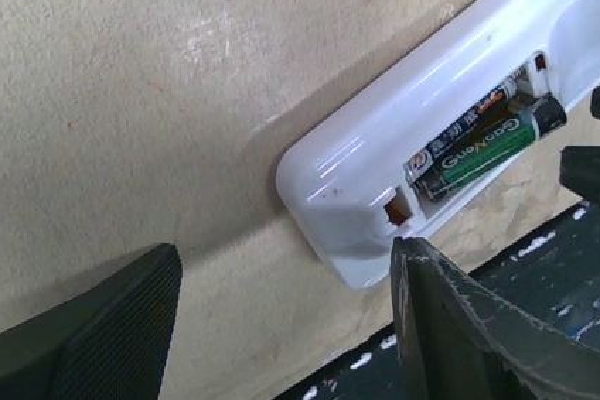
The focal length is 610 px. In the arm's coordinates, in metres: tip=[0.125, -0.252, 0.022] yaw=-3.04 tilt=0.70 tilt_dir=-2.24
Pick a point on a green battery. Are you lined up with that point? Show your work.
Green battery: pixel (504, 139)
Spot straight below the gripper: (262, 220)
Error right in the image ≈ 0.061 m
Error up in the image ≈ 0.020 m
Image right, in the arm's axes = (cos(yaw), sin(yaw)) = (cos(-3.04), sin(-3.04)) = (-0.995, -0.101)
Image up, in the arm's axes = (-sin(yaw), cos(yaw)) = (0.101, -0.995)
Move = error right × image right + error up × image up = 0.061 × (-0.995, -0.101) + 0.020 × (0.101, -0.995) = (-0.059, -0.026) m
Target = tip + move = (0.125, -0.252) + (-0.059, -0.026) = (0.066, -0.278) m
Distance to move = √((-0.059)² + (-0.026)²) = 0.064 m
Lined up (within 0.02 m)? 0.064 ≥ 0.02, so no
